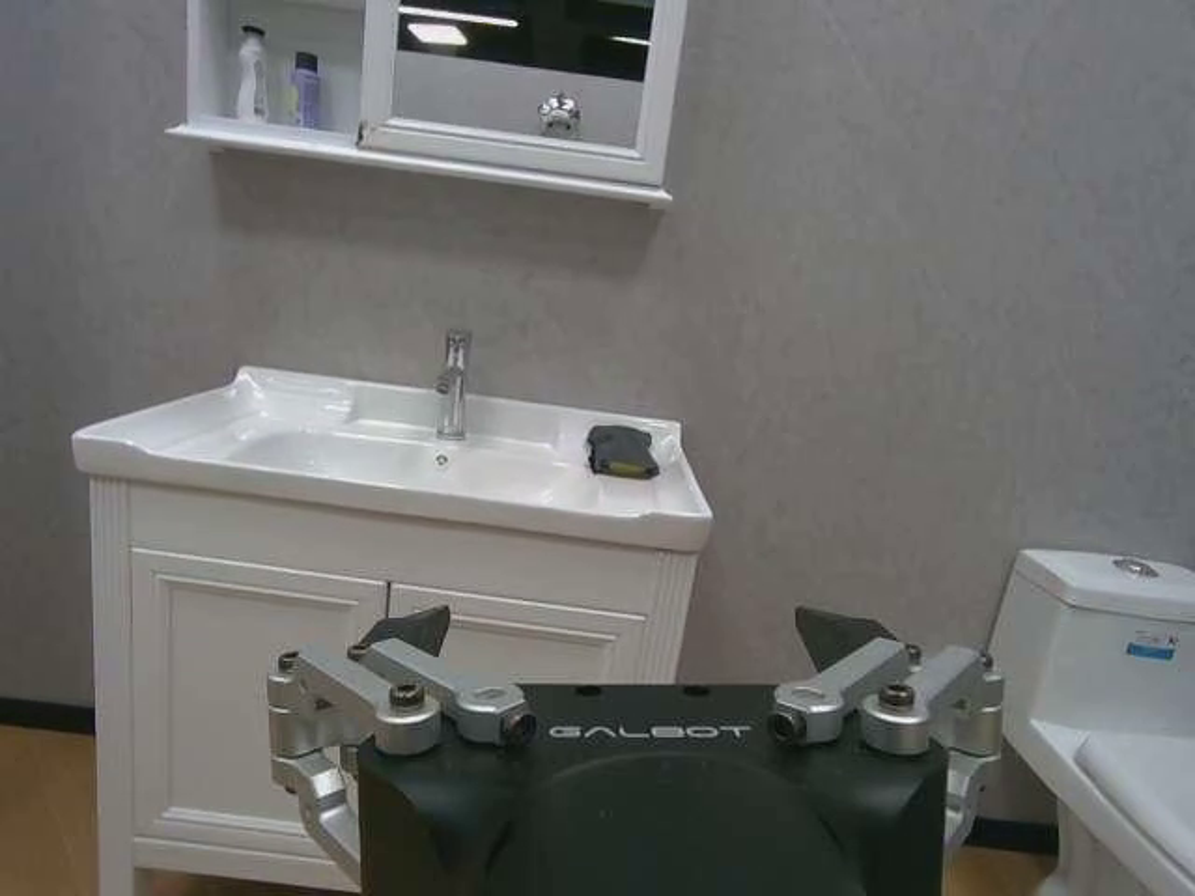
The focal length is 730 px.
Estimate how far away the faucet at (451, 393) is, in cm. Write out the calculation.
Actual span ≈ 18.5 cm
Edge pixels: (449, 439), (455, 329)
Span in pixels = √((455 - 449)² + (439 - 329)²) = 110 px
Depth = focal length × actual span / span in pixels = 730 × 18.5 / 110 = 122.8 cm
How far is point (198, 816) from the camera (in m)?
0.970
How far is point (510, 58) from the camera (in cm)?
108.5
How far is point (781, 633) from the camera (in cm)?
135.9
